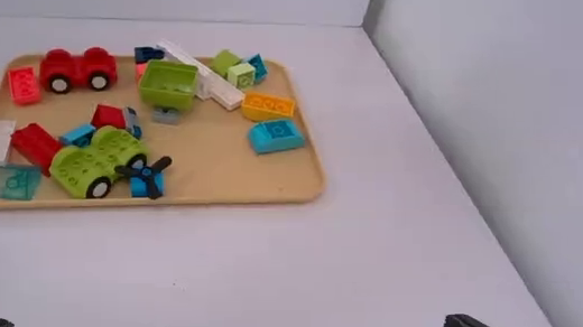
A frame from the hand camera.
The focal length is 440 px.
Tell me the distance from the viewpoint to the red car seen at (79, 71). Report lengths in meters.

0.559

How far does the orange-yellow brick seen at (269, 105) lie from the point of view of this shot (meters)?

0.553

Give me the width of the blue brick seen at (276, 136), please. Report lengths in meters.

0.041

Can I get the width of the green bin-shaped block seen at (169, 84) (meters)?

0.070

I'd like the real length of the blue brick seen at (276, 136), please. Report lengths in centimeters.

6.2

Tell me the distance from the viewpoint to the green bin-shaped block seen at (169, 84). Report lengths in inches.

21.6

